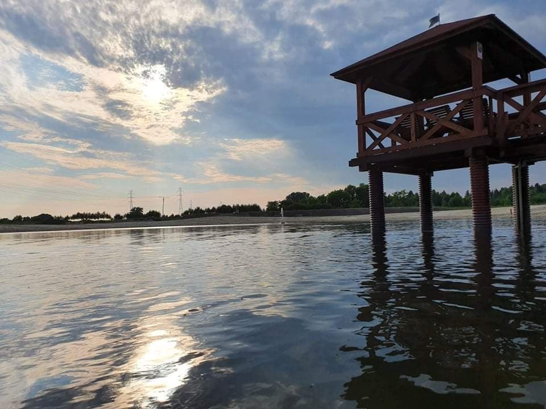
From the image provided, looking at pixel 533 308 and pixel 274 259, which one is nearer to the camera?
pixel 533 308

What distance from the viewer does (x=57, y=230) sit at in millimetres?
42219

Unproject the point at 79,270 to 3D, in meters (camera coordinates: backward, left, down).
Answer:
(-7.87, 4.08, 1.39)

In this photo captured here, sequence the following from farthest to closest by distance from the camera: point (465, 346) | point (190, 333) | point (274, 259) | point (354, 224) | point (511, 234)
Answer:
point (354, 224), point (511, 234), point (274, 259), point (190, 333), point (465, 346)

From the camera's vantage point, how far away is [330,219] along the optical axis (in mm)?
40344

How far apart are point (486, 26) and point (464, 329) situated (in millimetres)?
11707

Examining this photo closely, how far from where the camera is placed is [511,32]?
39.6ft

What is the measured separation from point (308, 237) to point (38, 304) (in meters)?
10.7

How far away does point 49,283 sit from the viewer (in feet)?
20.8

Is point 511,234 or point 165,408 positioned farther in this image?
point 511,234

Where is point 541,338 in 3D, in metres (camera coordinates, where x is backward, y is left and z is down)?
(-2.78, -2.01, 1.01)

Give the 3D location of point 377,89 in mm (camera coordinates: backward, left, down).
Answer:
(-16031, -4518, -4959)

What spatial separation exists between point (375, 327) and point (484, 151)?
1103 centimetres

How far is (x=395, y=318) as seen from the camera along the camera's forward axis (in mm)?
3439

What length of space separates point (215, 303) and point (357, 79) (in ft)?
42.6

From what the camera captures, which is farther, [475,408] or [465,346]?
[465,346]

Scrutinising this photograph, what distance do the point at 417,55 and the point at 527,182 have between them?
724cm

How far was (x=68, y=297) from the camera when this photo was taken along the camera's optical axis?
16.6 feet

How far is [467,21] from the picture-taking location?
11.8 metres

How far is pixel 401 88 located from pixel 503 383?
53.7 ft

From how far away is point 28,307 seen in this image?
15.2 ft

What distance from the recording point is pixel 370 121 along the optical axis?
1446 cm

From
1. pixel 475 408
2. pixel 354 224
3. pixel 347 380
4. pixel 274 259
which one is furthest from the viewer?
pixel 354 224
